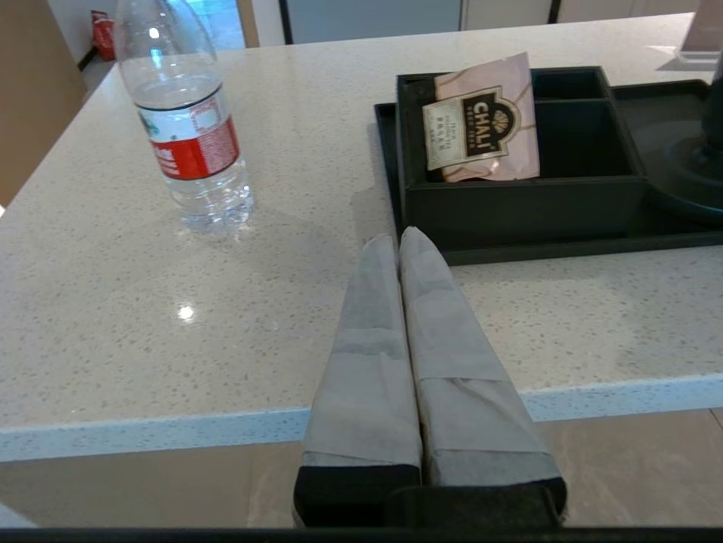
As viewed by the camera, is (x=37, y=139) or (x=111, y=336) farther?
(x=37, y=139)

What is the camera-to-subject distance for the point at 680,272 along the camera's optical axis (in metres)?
0.358

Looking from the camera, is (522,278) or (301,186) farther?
(301,186)

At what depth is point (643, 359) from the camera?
30.9cm

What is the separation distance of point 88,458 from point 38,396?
9.2cm

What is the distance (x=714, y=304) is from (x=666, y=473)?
0.971m

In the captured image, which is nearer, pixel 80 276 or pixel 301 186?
pixel 80 276

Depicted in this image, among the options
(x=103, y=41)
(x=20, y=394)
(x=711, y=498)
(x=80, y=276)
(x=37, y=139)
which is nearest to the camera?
(x=20, y=394)

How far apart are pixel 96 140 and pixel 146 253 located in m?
0.221

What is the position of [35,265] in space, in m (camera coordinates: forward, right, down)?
(0.389, -0.267, -0.005)

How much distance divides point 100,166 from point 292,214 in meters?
0.227

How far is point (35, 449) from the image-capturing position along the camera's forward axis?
0.984 ft

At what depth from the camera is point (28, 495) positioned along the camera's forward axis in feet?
1.193

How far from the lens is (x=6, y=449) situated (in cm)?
29.9

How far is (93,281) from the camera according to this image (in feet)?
1.228

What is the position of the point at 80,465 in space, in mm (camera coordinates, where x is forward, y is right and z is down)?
(366, -217, 150)

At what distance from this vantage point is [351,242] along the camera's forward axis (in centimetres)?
39.6

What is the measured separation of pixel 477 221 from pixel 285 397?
181mm

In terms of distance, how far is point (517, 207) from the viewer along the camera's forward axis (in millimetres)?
342

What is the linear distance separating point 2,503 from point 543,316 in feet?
1.379

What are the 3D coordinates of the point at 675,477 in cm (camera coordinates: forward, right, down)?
(108.0, 69.8, 45.9)

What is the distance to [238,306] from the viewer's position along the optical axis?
351 millimetres

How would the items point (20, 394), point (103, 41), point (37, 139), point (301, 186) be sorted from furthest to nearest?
point (103, 41), point (37, 139), point (301, 186), point (20, 394)
